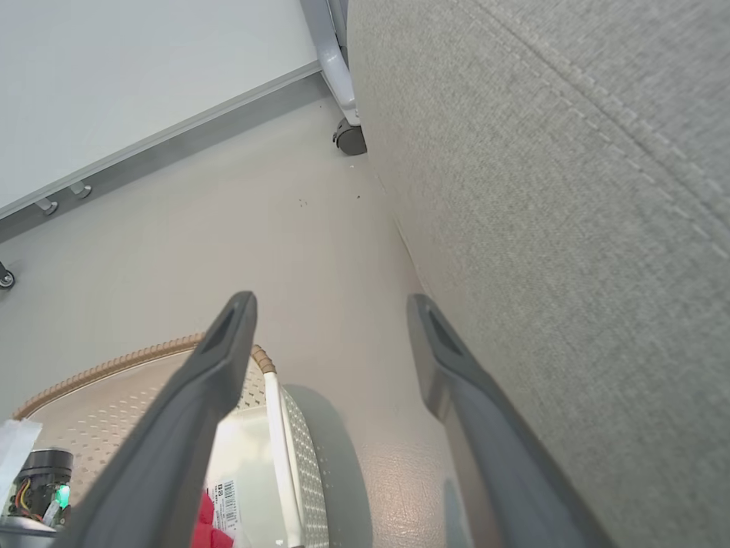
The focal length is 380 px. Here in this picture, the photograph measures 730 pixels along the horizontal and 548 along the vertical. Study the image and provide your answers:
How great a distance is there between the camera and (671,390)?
0.343 feet

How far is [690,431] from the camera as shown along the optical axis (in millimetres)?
101

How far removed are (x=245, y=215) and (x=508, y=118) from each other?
0.518m

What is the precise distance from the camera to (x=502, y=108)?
0.152m

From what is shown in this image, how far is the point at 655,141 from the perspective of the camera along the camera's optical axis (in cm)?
11.0

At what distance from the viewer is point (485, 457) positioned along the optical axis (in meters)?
0.067

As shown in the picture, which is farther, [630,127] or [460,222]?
[460,222]

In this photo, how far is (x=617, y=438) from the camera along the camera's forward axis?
0.399ft

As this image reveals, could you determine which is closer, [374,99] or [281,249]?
[374,99]

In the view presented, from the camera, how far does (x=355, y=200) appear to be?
0.565 meters

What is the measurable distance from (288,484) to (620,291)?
0.673 ft

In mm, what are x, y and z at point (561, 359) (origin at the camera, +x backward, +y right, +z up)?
(-138, 67, -29)

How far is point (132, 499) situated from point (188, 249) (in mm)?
596

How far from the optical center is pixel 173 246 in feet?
1.960

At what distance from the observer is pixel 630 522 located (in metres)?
0.123

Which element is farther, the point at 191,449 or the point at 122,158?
the point at 122,158

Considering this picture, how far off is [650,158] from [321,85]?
73.3cm

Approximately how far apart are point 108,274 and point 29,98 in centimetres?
31.6

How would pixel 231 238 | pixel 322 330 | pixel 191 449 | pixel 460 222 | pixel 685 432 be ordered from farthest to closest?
pixel 231 238
pixel 322 330
pixel 460 222
pixel 685 432
pixel 191 449

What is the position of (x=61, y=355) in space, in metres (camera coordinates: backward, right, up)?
(-0.529, -0.475, -0.128)

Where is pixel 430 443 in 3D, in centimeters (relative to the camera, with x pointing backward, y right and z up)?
(-37.8, 6.3, -16.6)

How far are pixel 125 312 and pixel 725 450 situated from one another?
2.114ft

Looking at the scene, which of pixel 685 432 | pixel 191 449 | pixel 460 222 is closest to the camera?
pixel 191 449
